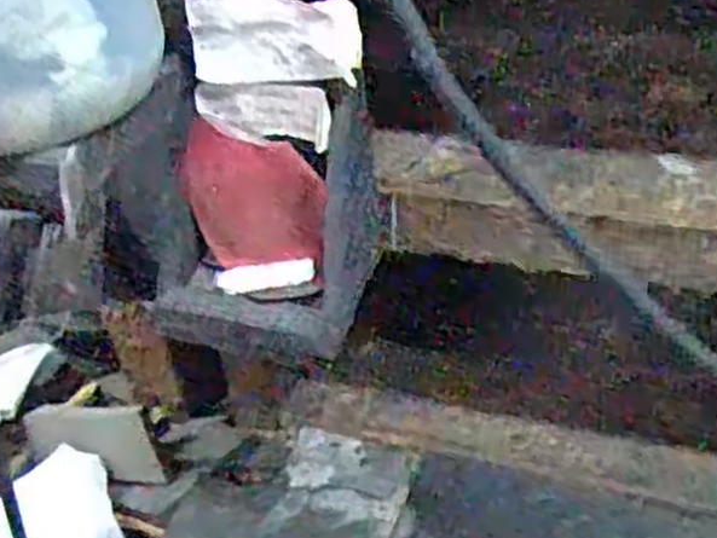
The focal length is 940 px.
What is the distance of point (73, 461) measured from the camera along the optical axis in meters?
0.643

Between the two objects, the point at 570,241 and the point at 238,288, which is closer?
the point at 238,288

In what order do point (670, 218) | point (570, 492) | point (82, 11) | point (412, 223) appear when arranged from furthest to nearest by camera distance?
point (570, 492) → point (412, 223) → point (670, 218) → point (82, 11)

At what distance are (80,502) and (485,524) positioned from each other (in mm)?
265

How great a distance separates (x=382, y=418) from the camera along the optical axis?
2.189 feet

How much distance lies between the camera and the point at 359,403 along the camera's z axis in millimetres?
673

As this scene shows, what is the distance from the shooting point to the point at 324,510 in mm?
616

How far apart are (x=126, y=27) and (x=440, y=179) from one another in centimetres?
19.5

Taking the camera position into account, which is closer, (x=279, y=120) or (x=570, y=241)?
(x=279, y=120)

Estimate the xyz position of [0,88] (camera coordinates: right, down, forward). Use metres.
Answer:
(-0.152, -0.077, 0.397)

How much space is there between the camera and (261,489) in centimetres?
62.8

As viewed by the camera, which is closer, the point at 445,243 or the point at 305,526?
the point at 445,243

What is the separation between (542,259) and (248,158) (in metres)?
0.187

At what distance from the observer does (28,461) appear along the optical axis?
66.6 cm

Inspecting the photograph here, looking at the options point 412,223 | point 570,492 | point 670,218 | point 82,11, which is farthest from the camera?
point 570,492

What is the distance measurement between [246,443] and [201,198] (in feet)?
0.762

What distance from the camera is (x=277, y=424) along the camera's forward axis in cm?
67.5

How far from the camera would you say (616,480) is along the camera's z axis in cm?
59.3

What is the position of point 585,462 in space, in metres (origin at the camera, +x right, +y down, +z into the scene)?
(0.145, 0.123, 0.607)

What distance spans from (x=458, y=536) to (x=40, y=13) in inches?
15.15

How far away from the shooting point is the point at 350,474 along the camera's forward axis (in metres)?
0.641

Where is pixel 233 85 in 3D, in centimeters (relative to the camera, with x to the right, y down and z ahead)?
(-6.6, -9.7, 49.8)

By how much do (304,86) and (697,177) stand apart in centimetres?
21.0
